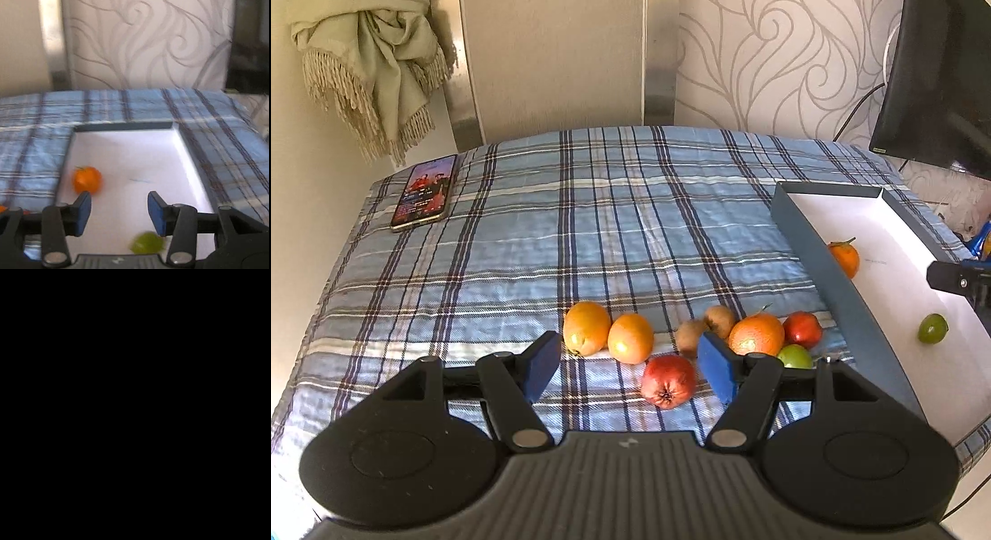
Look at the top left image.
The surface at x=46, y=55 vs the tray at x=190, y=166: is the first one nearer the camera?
nope
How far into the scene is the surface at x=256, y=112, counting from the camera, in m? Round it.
0.73m
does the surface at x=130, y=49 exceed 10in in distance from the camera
yep
